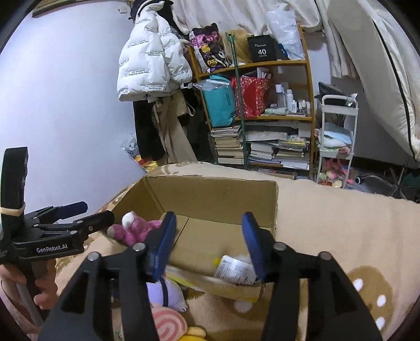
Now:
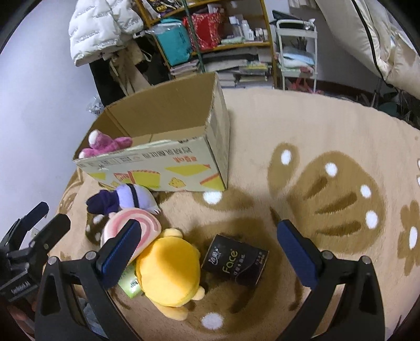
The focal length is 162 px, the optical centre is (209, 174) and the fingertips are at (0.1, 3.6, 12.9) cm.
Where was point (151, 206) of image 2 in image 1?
[179, 303]
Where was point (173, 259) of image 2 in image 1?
out of view
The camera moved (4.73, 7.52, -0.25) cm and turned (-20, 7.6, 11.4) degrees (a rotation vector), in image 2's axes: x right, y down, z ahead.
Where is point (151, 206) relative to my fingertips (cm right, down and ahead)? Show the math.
Same point in image 1: (179, 303)
Lens distortion: too large to triangulate
Depth ≈ 22.6 cm
Right of the camera ≈ -8.5 cm
Down from the camera ≈ 4.8 cm
Offset = (right, down, depth) − fingertips = (-8.5, 4.8, 22.6) − (0.1, 3.6, 12.9) = (-8.6, 1.2, 9.7) cm
Would closing now pinch that exact spot? no
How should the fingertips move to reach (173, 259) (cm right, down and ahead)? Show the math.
Same point in image 1: out of view, so can't triangulate
Depth ≈ 16.1 cm
Right of the camera ≈ -4.0 cm
Down from the camera ≈ 9.6 cm
Offset = (right, down, depth) − fingertips = (-4.0, 9.6, 16.1) − (0.1, 3.6, 12.9) = (-4.1, 6.0, 3.2) cm
Would closing now pinch that exact spot? no
